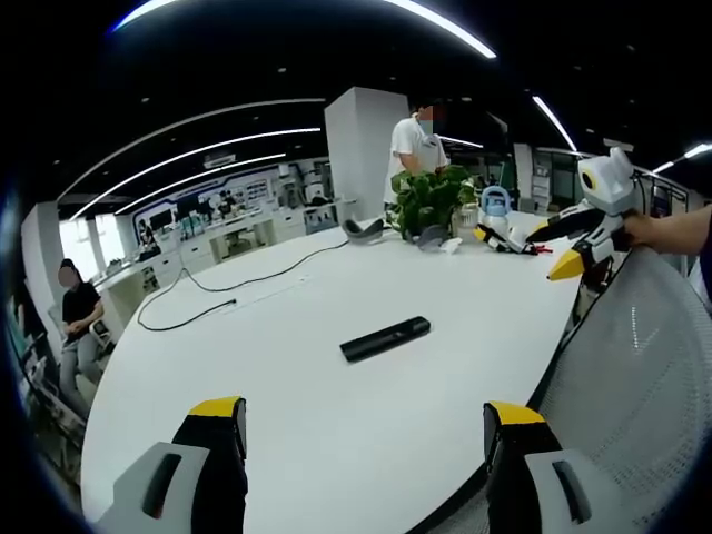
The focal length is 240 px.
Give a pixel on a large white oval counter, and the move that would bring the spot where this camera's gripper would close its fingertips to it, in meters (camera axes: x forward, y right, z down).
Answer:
[334,300], offset (0.388, -0.075, -0.021)

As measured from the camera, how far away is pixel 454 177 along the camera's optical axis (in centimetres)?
74.6

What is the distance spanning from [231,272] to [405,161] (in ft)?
4.105

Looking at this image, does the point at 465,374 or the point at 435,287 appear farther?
the point at 435,287

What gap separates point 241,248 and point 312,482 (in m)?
4.831

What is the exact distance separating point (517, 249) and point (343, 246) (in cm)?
63.5

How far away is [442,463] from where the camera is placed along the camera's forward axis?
0.179m

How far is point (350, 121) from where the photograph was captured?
2619mm

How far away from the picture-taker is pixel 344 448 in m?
0.210

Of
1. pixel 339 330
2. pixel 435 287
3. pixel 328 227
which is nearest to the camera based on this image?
pixel 339 330

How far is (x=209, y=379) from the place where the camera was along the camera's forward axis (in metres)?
0.306

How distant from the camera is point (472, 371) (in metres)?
0.287

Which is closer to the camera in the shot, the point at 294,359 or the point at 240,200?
the point at 294,359

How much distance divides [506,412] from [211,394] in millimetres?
382

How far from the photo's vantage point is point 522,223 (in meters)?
1.039

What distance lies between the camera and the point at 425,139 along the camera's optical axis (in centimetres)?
134.2

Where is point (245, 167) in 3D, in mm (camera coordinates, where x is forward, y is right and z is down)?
(4922, -3235, -3127)

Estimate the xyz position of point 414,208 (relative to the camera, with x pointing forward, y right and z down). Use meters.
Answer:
(0.794, 0.160, -0.280)

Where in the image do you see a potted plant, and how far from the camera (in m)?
(428, 200), 0.759 m
